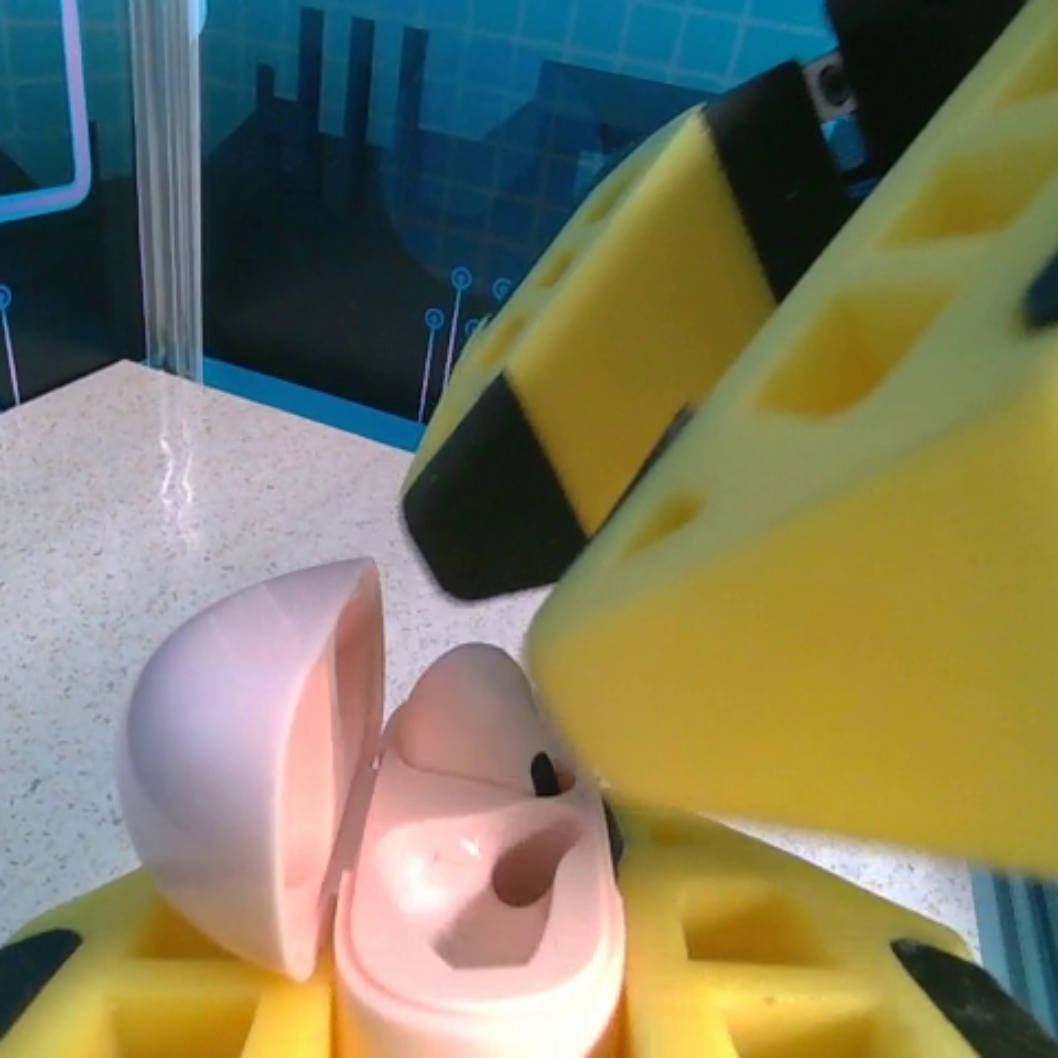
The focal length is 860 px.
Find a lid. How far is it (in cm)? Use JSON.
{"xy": [252, 728], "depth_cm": 5.6}
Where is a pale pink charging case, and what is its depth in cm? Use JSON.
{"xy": [276, 814], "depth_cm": 5.2}
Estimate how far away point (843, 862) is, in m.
0.416
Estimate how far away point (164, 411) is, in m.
0.703
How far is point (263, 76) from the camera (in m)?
0.680
